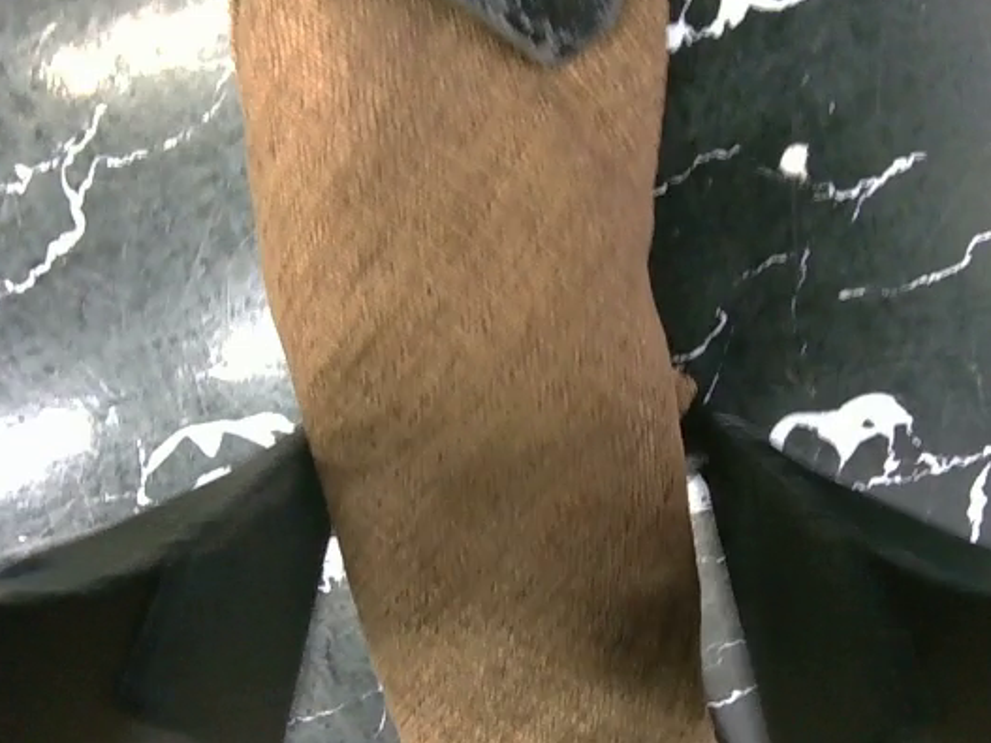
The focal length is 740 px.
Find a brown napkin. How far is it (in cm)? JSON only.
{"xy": [452, 189], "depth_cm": 10.1}
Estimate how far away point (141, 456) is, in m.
0.155
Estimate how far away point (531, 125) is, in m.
0.102
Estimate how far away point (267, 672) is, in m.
0.103
